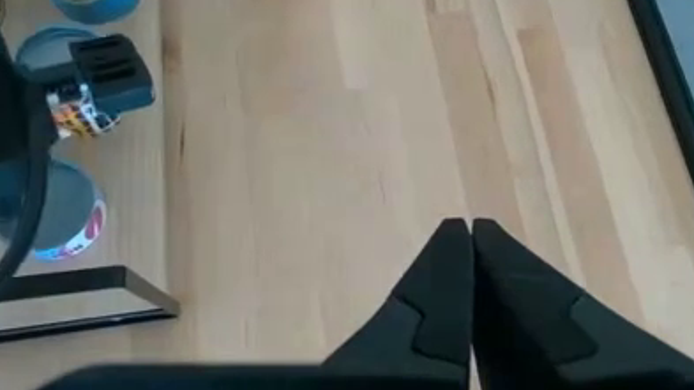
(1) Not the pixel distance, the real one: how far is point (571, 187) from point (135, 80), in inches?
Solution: I'd say 15.4 inches.
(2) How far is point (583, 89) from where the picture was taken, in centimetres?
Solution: That's 56.3 centimetres.
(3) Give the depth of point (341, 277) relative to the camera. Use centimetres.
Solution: Estimated at 48.1 centimetres.
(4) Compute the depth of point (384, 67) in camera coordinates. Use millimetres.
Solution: It's about 544 millimetres away.
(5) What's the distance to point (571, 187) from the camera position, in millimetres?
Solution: Depth: 528 millimetres.
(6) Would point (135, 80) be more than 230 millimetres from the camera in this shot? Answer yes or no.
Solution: yes
